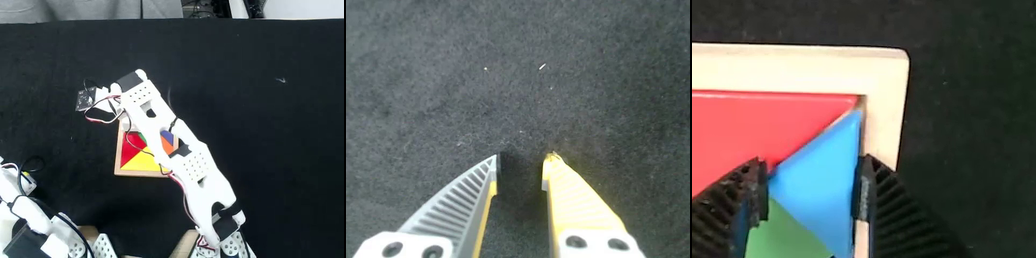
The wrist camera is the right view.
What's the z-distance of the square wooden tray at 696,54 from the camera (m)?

0.112 m.

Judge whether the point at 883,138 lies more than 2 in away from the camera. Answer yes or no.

Yes.

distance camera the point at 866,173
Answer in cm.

12.0 cm.

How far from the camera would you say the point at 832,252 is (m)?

0.139 m.

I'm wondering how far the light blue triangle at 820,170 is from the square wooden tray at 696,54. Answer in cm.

4.6 cm.

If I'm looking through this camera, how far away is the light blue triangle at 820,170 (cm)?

12.2 cm.

